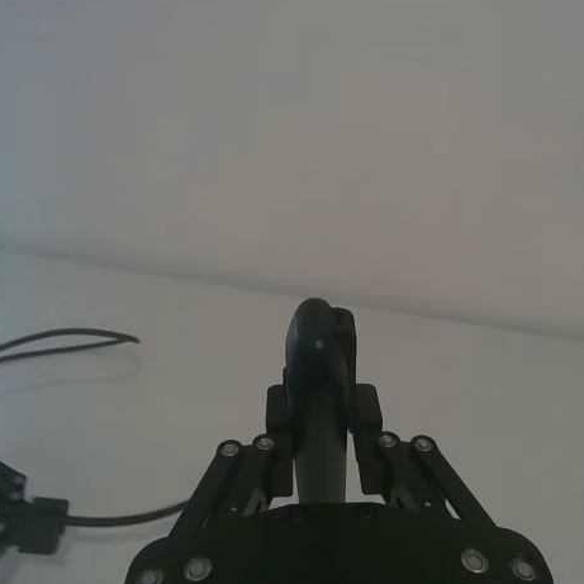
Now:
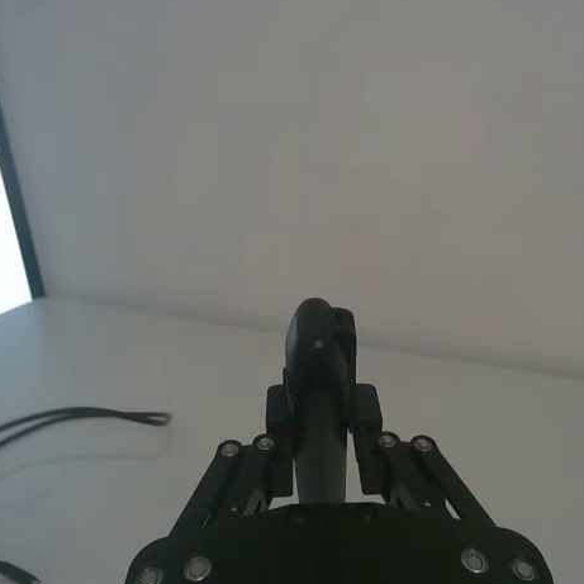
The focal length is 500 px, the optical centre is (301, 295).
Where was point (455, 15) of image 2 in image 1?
out of view
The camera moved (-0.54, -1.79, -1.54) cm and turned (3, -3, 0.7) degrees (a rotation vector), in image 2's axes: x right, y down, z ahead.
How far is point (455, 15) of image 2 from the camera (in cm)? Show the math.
In image 1: out of view, so can't triangulate
Estimated depth ≈ 47.7 cm
